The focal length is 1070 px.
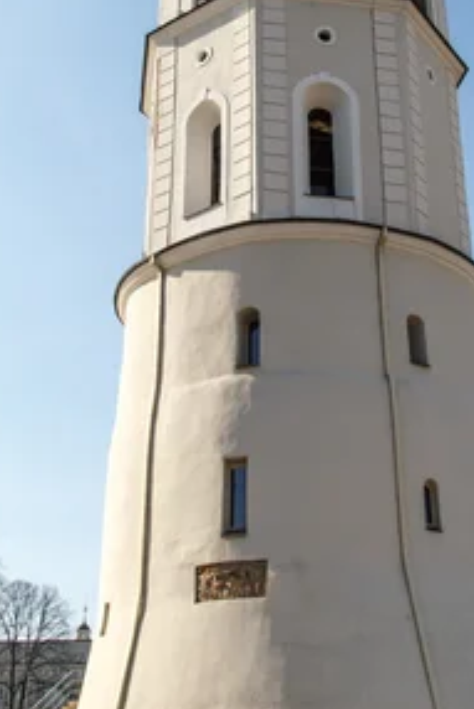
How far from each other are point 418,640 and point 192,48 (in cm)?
1181

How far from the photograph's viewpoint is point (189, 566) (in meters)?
16.0

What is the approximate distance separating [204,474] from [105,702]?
344 centimetres

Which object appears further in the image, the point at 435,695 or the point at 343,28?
the point at 343,28

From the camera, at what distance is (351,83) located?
19.4 m

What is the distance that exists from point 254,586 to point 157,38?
449 inches

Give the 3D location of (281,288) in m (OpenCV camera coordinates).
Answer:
(0.72, -1.06, 17.20)

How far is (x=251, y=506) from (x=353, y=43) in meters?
9.18

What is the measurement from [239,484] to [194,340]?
2580 millimetres

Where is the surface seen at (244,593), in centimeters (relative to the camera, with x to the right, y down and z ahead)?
(12, 329, 1545)

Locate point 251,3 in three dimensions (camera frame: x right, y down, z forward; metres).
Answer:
(0.27, -6.67, 19.71)

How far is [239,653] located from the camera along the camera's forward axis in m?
15.1

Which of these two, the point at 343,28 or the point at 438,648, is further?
the point at 343,28

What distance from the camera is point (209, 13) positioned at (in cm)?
2042

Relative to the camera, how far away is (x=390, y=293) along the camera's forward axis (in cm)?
1745

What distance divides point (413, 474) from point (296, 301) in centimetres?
324

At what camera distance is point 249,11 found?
1970 centimetres

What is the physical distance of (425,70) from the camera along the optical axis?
67.6 ft

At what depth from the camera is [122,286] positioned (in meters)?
19.7

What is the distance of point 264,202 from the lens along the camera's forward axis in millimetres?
18092

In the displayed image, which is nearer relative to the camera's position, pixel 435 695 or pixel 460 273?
pixel 435 695
